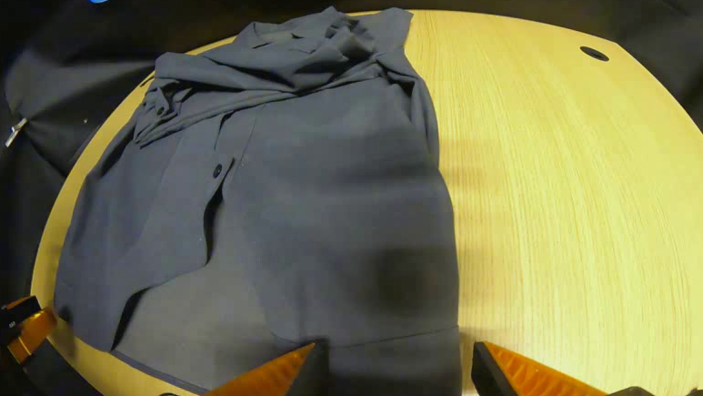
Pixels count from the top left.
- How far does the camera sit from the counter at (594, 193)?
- I'd say 17.3 cm.
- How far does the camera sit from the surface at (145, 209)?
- I'd say 24.9 cm.
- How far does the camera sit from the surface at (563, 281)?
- I'd say 14.3 cm.
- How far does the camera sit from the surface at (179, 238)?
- I'd say 21.5 cm.
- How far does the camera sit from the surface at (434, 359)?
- I'd say 13.1 cm.
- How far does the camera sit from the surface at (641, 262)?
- I'd say 13.1 cm.
